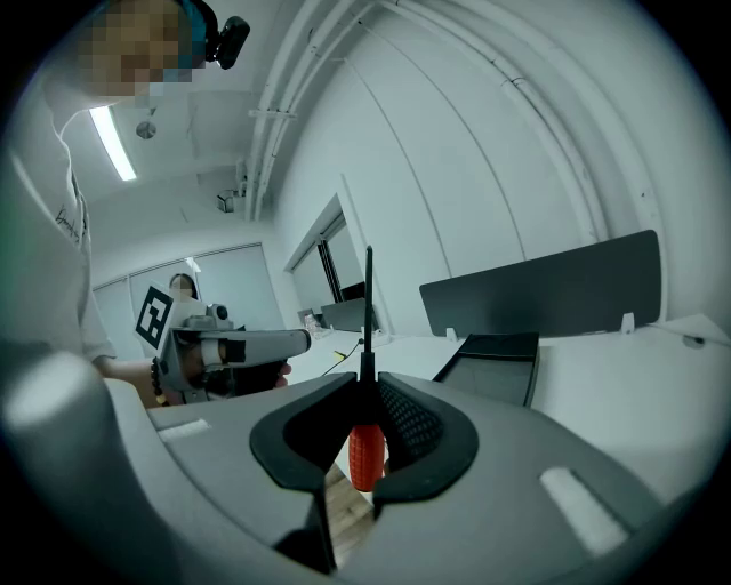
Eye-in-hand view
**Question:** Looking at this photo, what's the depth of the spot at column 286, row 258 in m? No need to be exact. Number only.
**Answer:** 2.7

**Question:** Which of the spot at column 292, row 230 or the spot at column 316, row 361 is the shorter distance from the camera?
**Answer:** spot at column 316, row 361

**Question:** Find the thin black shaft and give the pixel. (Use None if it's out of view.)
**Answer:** column 368, row 309

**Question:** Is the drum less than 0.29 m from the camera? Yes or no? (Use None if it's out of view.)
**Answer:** None

